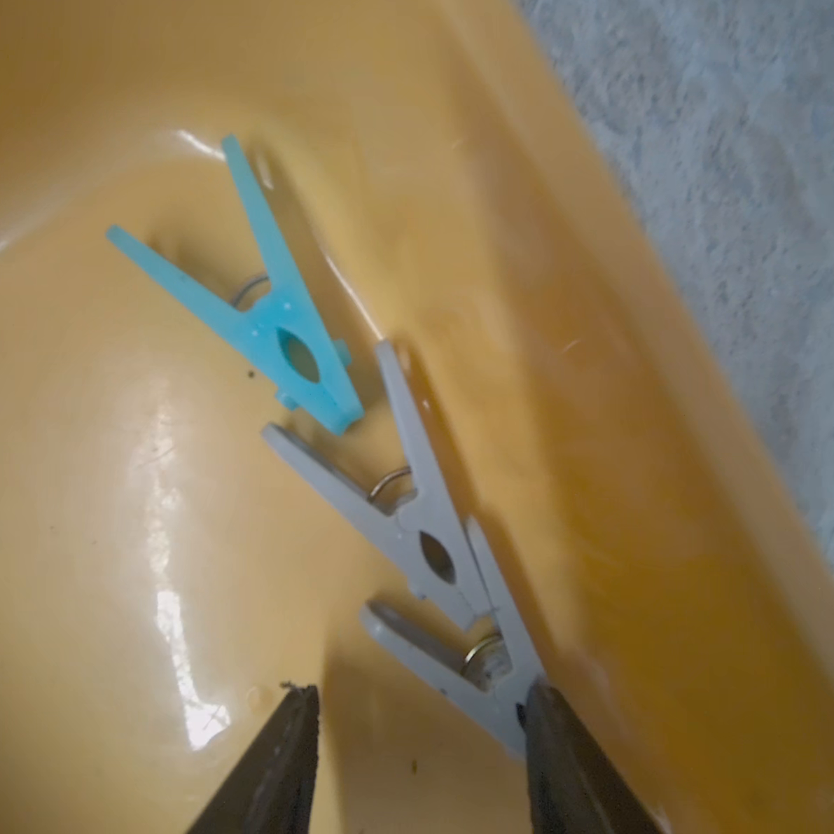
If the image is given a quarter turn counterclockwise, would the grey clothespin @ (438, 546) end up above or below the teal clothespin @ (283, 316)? above
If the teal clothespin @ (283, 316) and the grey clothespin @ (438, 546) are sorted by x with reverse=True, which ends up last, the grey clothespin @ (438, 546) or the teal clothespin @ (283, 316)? the teal clothespin
